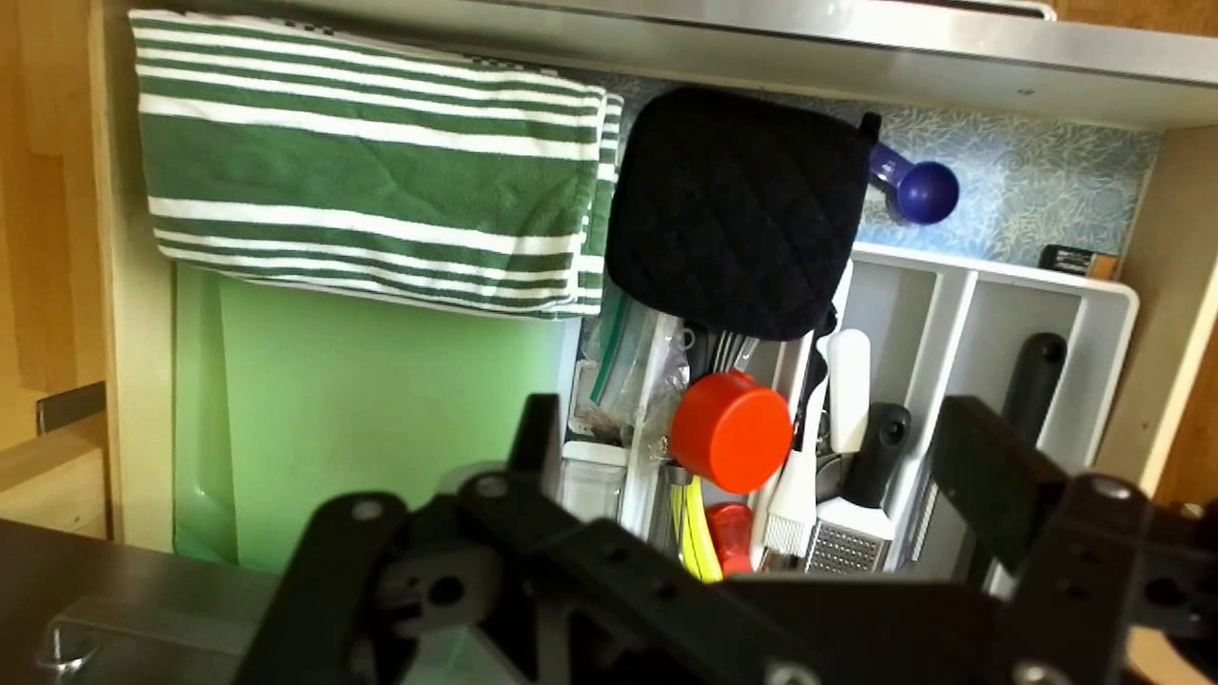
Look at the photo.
Prompt: Does the grater fall inside the right half of the frame?
Response: yes

Prompt: In a smallest-to-largest lineup, would putting the striped towel at [370, 181] after the red cup be a mistake?
Response: no

Prompt: If your backpack had only a little room left, which would be easier to squeeze in: the red cup or the striped towel at [370, 181]?
Response: the red cup

Prompt: To get the grater more centred, should the arm rotate the camera a bit left?
Response: no

